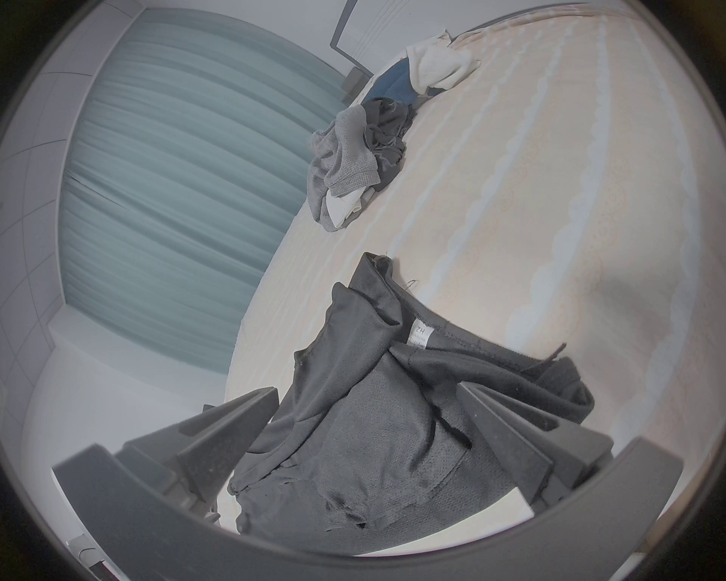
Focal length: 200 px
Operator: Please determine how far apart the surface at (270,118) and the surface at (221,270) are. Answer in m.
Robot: 1.267 m
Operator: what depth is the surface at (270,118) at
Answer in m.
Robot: 1.013 m
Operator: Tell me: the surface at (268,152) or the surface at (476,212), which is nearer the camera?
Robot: The surface at (476,212)
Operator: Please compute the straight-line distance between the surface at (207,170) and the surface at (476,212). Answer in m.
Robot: 1.727 m
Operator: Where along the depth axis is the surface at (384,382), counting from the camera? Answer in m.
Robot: 0.134 m
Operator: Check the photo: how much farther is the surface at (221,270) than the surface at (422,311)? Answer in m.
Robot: 1.336 m
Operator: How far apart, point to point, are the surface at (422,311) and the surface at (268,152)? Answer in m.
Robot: 1.593 m
